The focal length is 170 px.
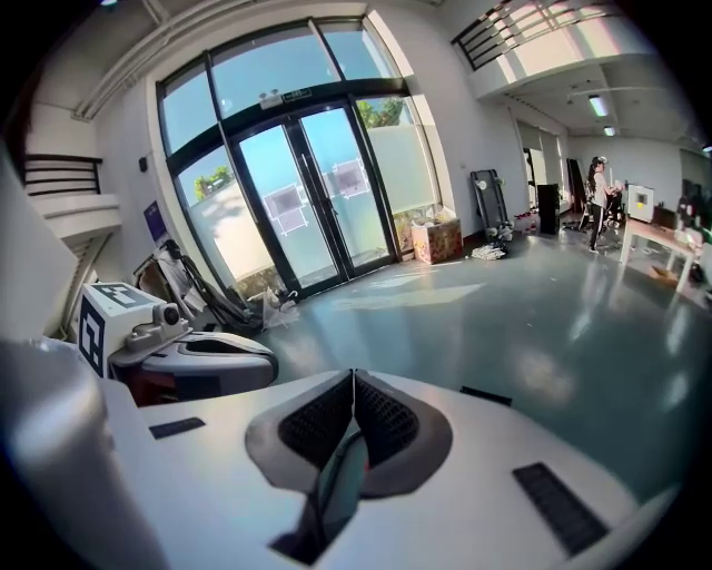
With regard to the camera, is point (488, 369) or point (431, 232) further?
point (431, 232)

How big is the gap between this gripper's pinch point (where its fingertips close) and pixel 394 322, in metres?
1.367

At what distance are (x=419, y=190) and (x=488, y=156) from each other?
1.435 m

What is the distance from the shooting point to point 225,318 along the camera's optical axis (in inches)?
66.34

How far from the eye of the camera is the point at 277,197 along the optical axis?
6.097 ft

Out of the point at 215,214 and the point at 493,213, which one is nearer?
the point at 215,214

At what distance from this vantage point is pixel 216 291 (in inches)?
65.26

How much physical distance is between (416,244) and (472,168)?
5.027 ft

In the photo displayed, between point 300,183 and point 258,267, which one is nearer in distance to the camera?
point 300,183

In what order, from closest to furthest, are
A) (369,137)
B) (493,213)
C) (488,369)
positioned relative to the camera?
1. (488,369)
2. (369,137)
3. (493,213)

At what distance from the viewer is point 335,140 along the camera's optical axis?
173.7 centimetres

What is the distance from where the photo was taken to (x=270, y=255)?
2086mm

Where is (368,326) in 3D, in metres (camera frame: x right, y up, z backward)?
(0.125, -0.345, -1.459)

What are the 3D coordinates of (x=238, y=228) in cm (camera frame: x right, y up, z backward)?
(-151.2, 76.8, -188.0)

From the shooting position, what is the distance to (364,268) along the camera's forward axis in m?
2.482

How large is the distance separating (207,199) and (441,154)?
3.208 metres

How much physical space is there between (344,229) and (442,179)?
1648 millimetres

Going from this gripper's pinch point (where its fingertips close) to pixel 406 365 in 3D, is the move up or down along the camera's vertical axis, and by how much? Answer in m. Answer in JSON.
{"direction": "down", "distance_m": 0.445}

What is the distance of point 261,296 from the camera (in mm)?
2318

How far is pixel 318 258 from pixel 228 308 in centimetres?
131.2

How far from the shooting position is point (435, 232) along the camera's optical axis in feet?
6.506

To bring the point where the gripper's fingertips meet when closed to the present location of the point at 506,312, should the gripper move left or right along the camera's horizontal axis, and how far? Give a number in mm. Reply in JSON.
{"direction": "right", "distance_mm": 1176}

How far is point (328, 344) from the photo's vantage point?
55.46 inches

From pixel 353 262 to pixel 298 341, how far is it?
52.81 inches

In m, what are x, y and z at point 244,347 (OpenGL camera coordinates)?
(-0.104, -0.057, -0.137)

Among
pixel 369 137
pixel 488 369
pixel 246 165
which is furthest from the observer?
pixel 369 137

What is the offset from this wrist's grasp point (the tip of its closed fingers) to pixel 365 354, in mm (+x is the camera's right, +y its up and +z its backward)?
(87, -439, -1082)
